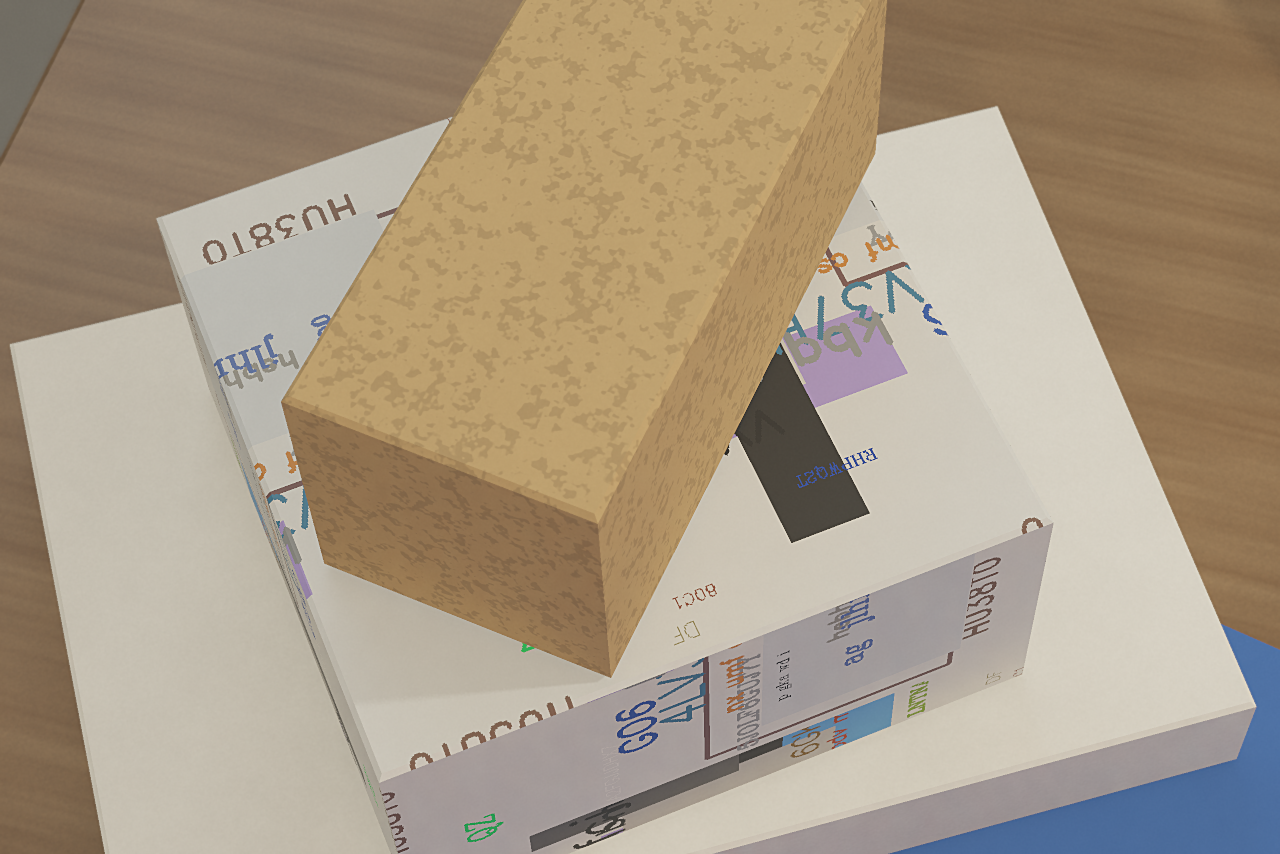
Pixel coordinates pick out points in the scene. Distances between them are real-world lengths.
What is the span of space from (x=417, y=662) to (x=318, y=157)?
16.8 cm

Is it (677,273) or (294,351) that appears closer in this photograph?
(677,273)

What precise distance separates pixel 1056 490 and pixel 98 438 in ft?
0.535

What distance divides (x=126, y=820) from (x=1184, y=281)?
0.217 m

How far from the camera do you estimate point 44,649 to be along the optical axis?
481 mm

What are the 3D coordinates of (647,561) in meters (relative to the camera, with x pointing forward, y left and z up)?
(0.385, -0.001, -0.019)

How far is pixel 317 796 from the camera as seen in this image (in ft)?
1.438

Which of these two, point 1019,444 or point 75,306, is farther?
point 75,306

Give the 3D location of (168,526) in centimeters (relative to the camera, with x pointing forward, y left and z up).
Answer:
(46.4, 7.9, -1.7)

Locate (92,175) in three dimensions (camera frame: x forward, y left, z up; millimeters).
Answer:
(533, 105, 48)

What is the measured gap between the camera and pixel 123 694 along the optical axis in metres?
0.448

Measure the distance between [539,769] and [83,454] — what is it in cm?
11.6

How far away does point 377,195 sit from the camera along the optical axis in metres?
0.434

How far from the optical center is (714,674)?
39.8cm

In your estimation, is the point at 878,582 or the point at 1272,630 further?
the point at 1272,630

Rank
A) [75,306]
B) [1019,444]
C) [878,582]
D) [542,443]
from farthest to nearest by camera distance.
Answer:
1. [75,306]
2. [1019,444]
3. [878,582]
4. [542,443]

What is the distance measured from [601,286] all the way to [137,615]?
12.7cm

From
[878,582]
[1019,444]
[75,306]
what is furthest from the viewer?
[75,306]

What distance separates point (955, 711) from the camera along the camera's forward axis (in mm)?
443

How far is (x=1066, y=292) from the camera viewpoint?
48.3cm

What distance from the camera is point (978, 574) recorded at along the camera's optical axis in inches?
15.99

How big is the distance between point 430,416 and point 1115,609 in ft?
0.471

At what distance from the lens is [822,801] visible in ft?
1.429
